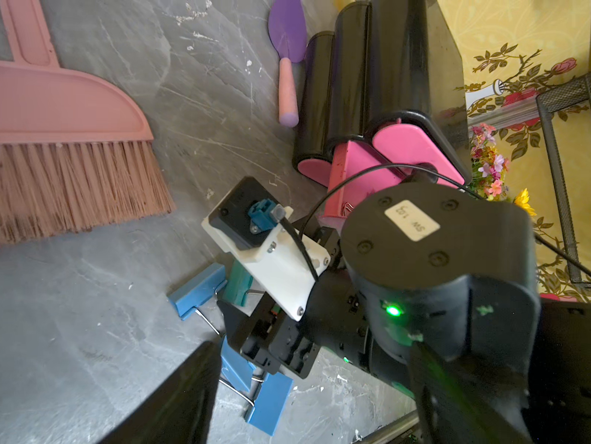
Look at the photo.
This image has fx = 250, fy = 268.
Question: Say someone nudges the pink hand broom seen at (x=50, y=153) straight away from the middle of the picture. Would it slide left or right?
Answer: left

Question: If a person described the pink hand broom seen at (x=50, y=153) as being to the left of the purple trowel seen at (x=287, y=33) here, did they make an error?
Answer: no

